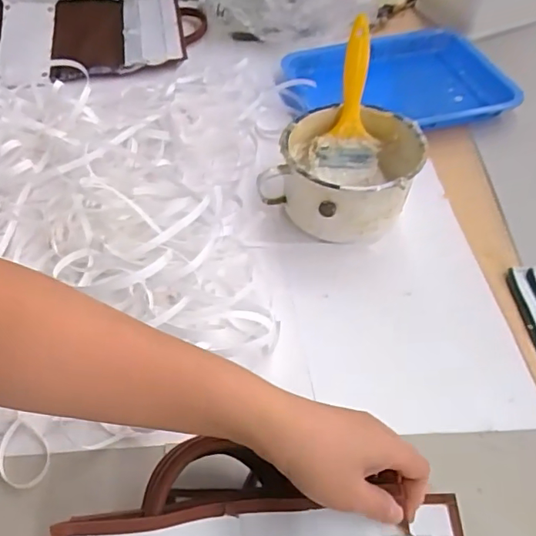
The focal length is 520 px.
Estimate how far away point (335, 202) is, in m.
0.531
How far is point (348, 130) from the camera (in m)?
0.557
